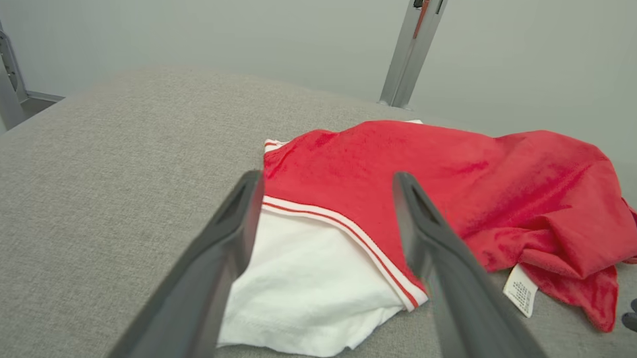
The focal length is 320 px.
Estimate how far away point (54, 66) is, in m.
0.840
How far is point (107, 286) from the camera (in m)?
0.206
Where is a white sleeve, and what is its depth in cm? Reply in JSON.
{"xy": [305, 281], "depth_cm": 20.2}
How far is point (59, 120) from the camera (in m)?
0.340
